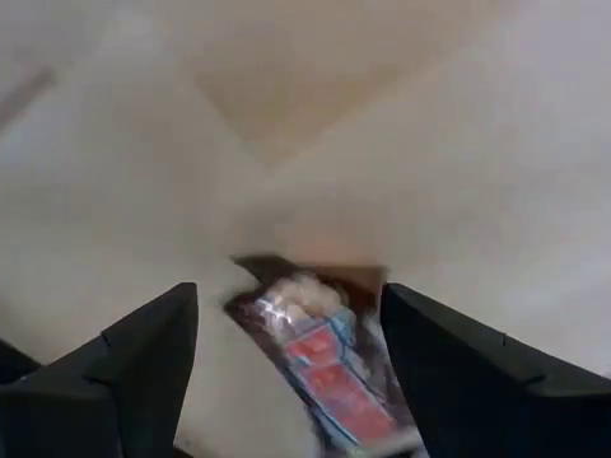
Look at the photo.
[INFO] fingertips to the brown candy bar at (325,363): right by 1 centimetre, then down by 3 centimetres, then forward by 1 centimetre
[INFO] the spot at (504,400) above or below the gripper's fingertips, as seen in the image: below
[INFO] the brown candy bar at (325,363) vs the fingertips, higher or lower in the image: lower
